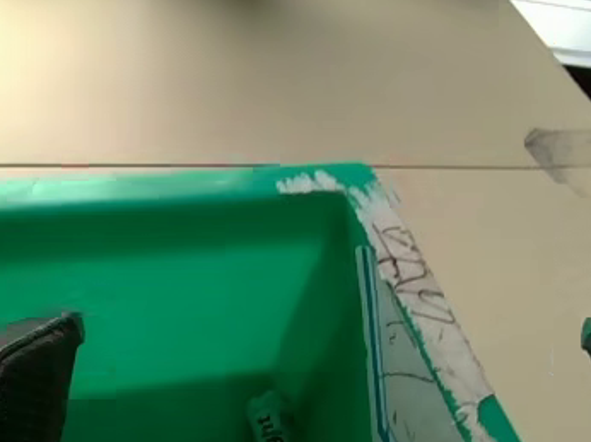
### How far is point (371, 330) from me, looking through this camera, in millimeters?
About 171 mm from the camera.

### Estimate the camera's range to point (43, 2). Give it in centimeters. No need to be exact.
It's roughly 36 cm from the lens.

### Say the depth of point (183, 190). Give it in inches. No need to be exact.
7 in or so.

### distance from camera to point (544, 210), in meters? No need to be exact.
Its depth is about 0.35 m.

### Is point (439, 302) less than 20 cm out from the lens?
yes

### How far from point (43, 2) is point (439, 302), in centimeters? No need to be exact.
I get 29 cm.

